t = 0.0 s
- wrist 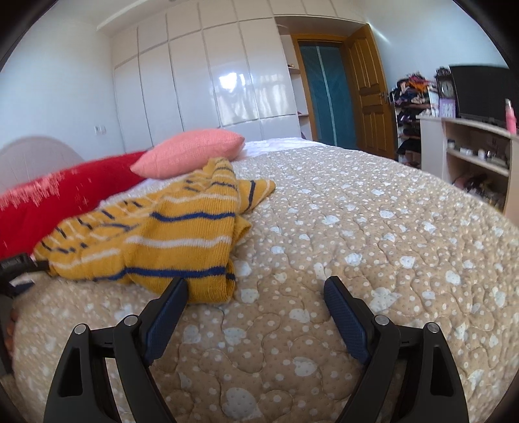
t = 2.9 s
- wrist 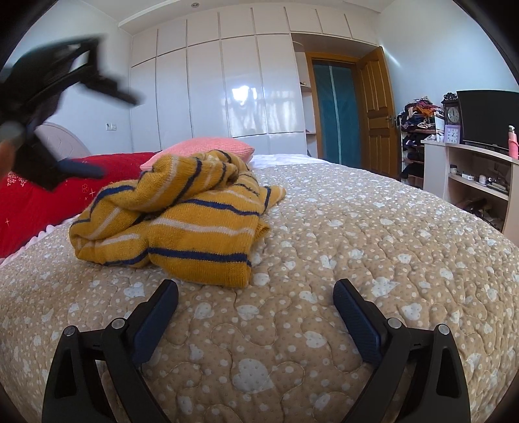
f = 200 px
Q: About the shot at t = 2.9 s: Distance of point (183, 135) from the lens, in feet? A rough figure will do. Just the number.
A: 7
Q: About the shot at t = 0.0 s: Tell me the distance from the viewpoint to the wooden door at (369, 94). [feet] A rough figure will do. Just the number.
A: 7
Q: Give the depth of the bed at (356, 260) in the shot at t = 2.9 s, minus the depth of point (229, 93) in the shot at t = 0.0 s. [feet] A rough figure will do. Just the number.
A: -6
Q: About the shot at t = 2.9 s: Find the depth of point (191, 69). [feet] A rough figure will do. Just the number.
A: 6
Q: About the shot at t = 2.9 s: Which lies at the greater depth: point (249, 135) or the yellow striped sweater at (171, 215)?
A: point (249, 135)
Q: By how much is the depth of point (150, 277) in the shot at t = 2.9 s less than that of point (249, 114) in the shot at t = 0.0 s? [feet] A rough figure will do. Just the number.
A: 6
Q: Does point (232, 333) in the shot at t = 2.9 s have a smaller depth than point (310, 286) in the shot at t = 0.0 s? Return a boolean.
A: True
